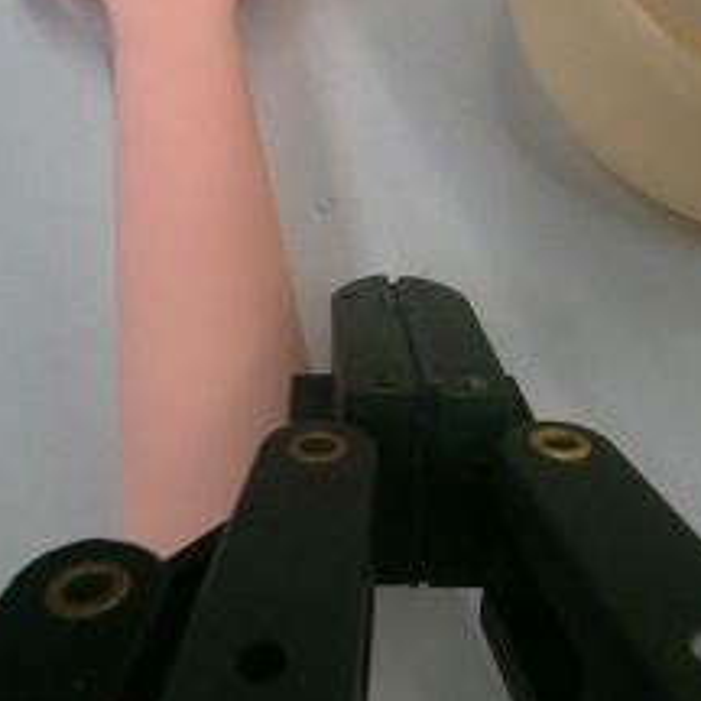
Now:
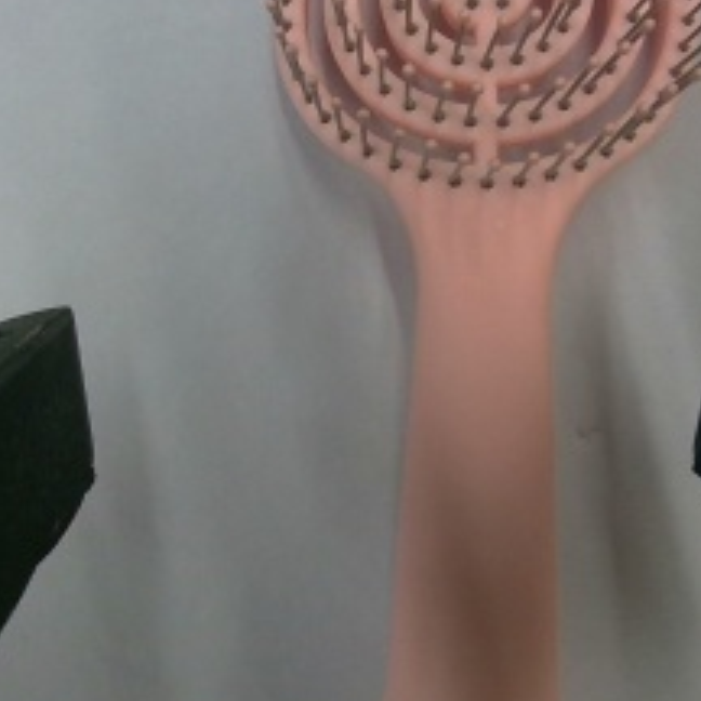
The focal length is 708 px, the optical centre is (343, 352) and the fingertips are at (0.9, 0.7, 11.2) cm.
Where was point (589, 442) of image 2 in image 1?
[327, 217]
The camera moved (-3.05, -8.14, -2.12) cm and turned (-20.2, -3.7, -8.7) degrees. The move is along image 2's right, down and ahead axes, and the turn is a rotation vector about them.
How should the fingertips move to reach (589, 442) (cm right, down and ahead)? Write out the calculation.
In image 1: (327, 217)
Lens distortion: small
Without the rotation = (327, 217) rotated by (20.2, 3.7, 8.7) degrees = (419, -70)
Parallax in y = -70 − 442 = -512 px
Pixels from centre = -70 − 352 = -422 px
Depth = (focal length × move down − pixels from centre × move ahead) / parallax = (708 × (-8.14) − (-422) × (-2.12)) / (-512) = (-5763.12 − 894.64) / (-512) = -6657.76 / (-512) = 13.0 cm
Right of the camera = (x − centre x) × depth / focal length = (589 − 343) × 13.0 / 708 = 4.5 cm
Down from the camera = (y − centre y) × depth / focal length = (442 − 352) × 13.0 / 708 = 1.7 cm
From the fingertips = (right, down, depth) − fingertips = (4.5, 1.7, 13.0) − (0.9, 0.7, 11.2) = (3.6, 1.0, 1.8) cm
Is that point where the fingertips would close? maybe
